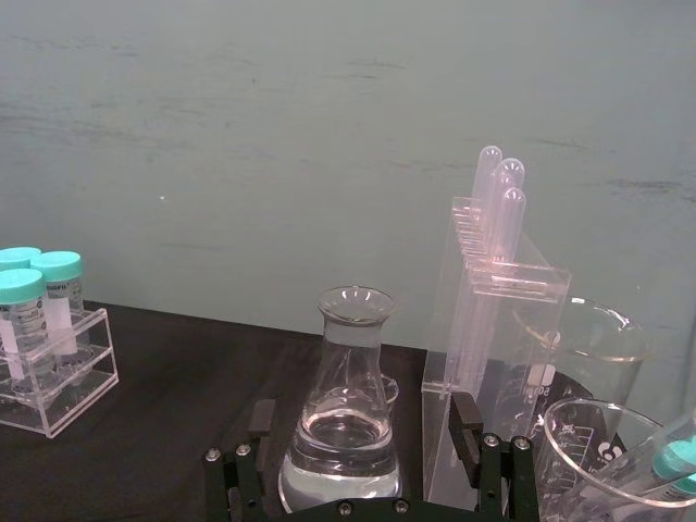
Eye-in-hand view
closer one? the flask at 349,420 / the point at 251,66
That would be the flask at 349,420.

